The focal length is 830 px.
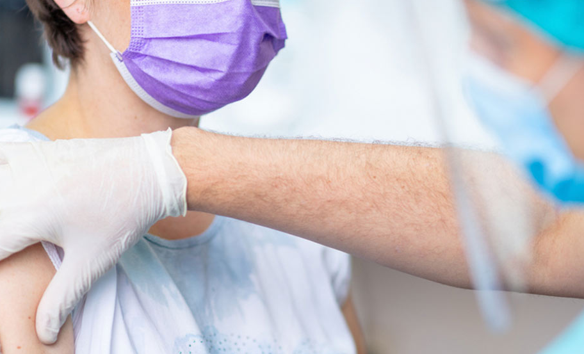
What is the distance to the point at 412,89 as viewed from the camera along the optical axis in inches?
113

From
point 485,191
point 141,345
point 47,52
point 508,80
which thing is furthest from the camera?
point 47,52

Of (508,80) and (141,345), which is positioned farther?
(141,345)

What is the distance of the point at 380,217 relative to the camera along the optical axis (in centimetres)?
124

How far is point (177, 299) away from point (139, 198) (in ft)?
0.67

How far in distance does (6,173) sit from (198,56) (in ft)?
1.12

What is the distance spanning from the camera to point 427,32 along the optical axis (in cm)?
78

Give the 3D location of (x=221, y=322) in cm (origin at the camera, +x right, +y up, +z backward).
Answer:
(-11, -23, -127)

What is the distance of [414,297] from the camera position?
2871 mm

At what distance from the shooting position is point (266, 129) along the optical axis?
265 centimetres

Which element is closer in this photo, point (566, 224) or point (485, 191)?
point (485, 191)

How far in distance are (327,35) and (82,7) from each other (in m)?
1.68

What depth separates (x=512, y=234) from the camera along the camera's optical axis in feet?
2.96

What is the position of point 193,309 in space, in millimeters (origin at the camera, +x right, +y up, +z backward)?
(-150, -203, -1256)

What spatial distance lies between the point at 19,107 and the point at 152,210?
1.54m

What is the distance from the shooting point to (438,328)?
9.44 feet

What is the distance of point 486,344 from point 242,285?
1746 millimetres

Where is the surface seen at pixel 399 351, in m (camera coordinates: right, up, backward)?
(0.38, -0.61, -2.88)

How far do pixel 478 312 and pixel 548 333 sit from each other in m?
0.26

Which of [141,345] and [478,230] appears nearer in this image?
[478,230]

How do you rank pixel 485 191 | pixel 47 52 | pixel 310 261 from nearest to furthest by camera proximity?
1. pixel 485 191
2. pixel 310 261
3. pixel 47 52

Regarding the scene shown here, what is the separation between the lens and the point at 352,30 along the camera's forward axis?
2930 mm

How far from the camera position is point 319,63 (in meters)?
2.87
